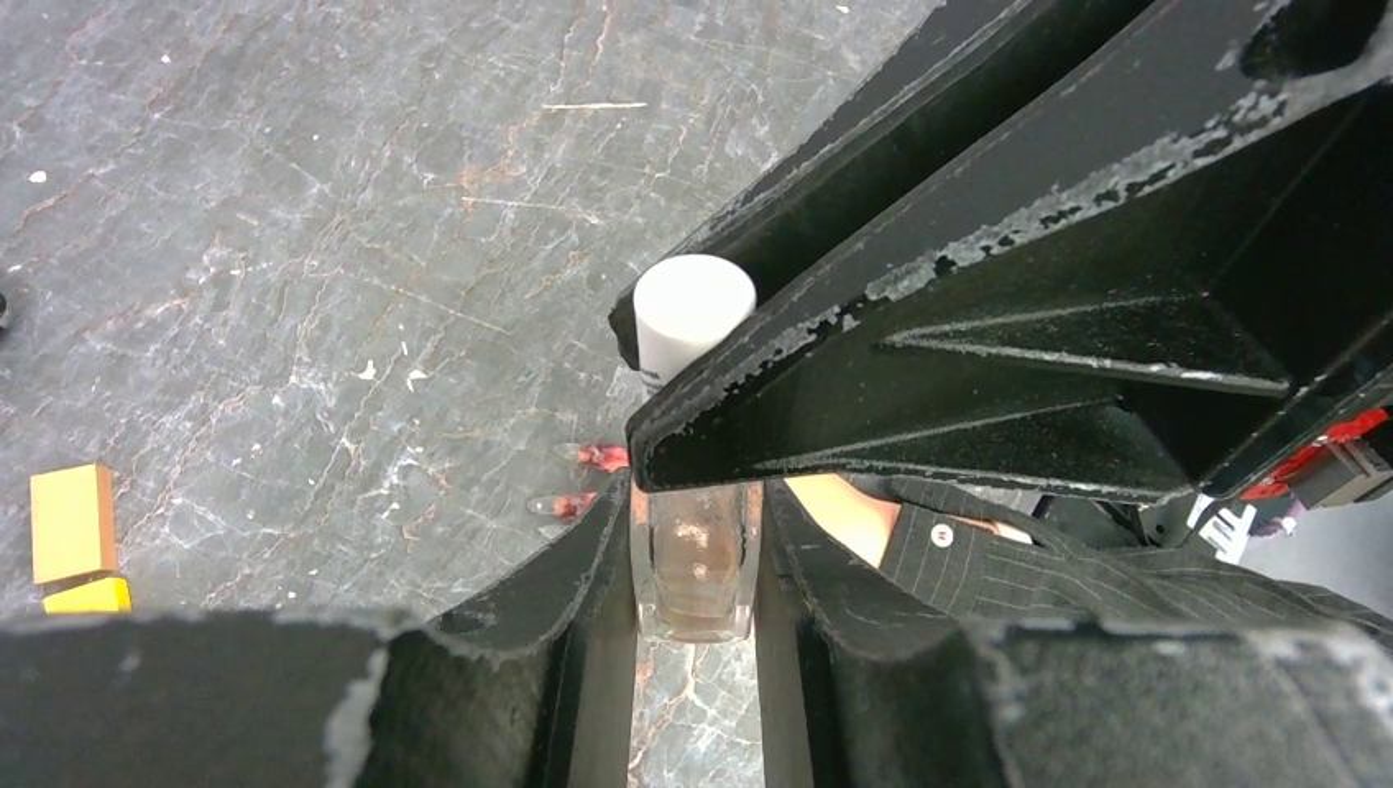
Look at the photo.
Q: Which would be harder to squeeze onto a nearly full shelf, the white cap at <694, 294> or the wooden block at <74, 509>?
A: the wooden block
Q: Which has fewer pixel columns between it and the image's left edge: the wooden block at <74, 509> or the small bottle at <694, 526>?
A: the wooden block
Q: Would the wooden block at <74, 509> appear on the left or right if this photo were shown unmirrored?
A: left
